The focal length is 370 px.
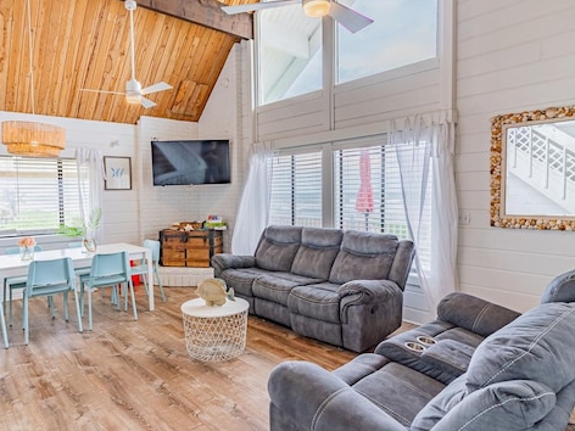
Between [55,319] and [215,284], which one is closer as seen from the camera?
[215,284]

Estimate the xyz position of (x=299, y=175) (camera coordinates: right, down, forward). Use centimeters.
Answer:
(15, -58, 547)

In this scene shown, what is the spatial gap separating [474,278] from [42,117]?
6082mm

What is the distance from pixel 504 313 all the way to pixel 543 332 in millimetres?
1434

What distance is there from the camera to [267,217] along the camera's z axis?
5787 mm

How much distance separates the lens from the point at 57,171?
552cm

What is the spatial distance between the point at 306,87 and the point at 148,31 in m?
2.45

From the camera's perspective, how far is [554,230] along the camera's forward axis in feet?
11.1

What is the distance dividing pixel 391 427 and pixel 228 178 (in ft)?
17.1

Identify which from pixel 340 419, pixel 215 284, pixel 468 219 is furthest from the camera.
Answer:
pixel 468 219

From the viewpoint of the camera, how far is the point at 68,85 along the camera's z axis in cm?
518

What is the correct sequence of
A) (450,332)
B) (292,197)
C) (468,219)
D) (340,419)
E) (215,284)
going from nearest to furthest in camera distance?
(340,419)
(450,332)
(215,284)
(468,219)
(292,197)

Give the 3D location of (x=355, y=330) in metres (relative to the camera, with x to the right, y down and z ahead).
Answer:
(0.57, 1.00, 3.38)

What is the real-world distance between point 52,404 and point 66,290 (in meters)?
1.54

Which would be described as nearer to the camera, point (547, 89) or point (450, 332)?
point (450, 332)

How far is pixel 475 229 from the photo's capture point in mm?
3869

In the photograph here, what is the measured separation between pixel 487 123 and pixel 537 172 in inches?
24.4

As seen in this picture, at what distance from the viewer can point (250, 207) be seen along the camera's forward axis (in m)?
5.85

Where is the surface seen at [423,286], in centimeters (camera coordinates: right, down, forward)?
(140, 74, 411)

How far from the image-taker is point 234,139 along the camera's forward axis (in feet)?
20.5

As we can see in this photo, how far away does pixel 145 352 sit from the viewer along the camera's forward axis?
3.37 m

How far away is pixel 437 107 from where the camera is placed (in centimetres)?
403

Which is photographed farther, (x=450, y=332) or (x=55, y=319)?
(x=55, y=319)
